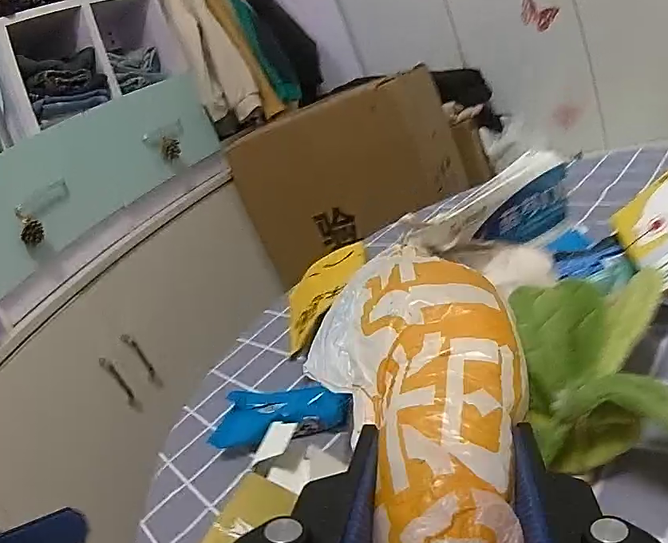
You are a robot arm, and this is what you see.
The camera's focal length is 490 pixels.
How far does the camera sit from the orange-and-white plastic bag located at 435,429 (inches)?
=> The camera is 4.1 inches from the orange-and-white plastic bag located at 435,429.
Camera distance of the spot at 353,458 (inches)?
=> 4.1 inches or so.
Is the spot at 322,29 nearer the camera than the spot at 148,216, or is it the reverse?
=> That's the spot at 148,216.
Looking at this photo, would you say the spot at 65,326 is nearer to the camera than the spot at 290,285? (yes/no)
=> yes
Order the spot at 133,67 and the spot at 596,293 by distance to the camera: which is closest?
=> It looks like the spot at 596,293 is nearer.
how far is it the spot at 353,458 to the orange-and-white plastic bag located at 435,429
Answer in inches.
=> I get 0.8 inches.
